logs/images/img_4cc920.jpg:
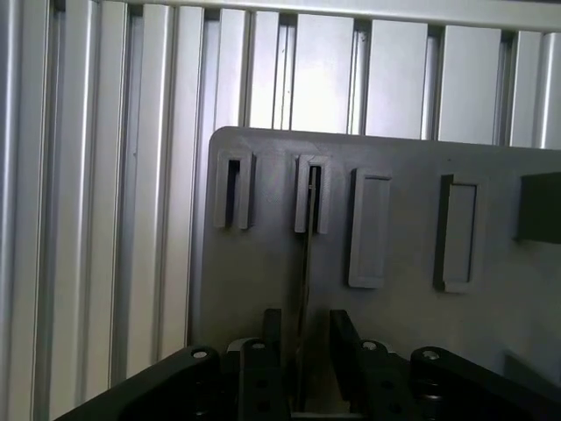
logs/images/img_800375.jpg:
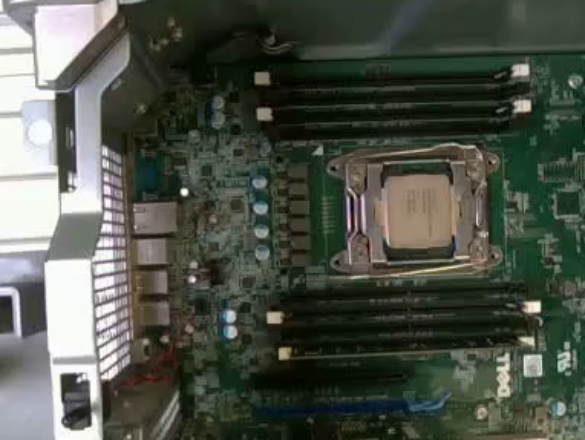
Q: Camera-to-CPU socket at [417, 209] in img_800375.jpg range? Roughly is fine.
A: 14 in
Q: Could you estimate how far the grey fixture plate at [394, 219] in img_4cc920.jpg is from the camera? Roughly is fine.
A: 7 in
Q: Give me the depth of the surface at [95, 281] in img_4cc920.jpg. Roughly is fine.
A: 7 in
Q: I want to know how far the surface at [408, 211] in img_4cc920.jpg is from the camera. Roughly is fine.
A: 7 in
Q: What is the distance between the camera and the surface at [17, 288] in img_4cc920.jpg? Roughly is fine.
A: 7 in
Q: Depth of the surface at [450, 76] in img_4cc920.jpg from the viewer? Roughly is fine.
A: 7 in
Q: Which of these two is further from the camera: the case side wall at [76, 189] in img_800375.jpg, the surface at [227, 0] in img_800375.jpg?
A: the surface at [227, 0] in img_800375.jpg
